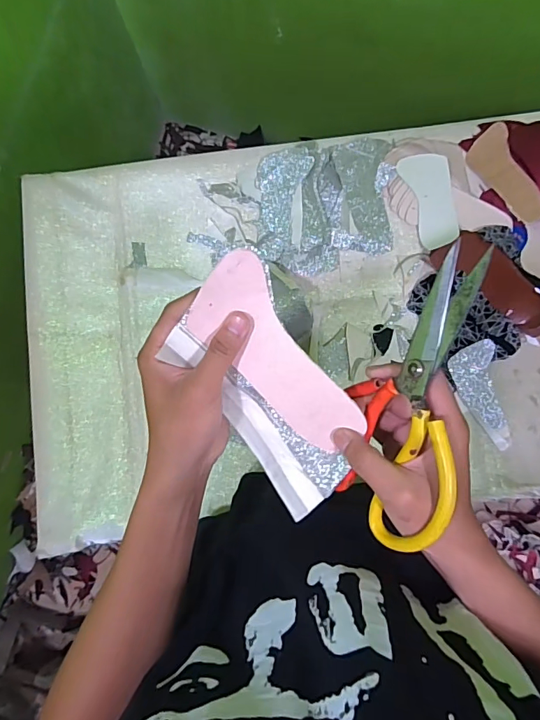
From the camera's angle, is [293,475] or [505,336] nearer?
[293,475]

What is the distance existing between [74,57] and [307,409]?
1099 mm

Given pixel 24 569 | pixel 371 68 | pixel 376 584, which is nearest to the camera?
pixel 376 584

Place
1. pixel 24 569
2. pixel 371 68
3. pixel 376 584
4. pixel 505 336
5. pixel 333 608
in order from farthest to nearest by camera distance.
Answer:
pixel 24 569 > pixel 371 68 > pixel 505 336 > pixel 376 584 > pixel 333 608

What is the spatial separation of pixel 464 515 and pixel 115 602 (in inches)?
10.22

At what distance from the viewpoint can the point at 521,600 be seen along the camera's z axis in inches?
12.19

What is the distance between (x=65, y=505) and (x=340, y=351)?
0.49 metres

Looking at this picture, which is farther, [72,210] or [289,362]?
[72,210]

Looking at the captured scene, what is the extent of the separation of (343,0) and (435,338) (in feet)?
3.62

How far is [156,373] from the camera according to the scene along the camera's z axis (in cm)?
31.9

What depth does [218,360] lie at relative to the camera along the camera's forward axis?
0.30m

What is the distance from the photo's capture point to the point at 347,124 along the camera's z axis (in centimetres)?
139.6

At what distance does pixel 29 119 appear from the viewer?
0.93 meters

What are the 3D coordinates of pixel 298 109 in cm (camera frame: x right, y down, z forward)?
(9.0, -79.1, 137.6)

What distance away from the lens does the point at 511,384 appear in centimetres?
69.4

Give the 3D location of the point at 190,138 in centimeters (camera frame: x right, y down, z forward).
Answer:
(-28.2, -78.5, 155.0)

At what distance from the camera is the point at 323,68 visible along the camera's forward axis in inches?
47.41

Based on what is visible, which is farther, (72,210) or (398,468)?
(72,210)

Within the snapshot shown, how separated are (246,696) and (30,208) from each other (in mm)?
750

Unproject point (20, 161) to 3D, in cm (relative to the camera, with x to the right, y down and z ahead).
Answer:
(-53.2, -42.3, 93.6)

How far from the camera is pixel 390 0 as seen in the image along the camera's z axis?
3.316 feet

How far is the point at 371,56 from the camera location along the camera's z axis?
115.9cm

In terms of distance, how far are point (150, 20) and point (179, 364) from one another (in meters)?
1.26
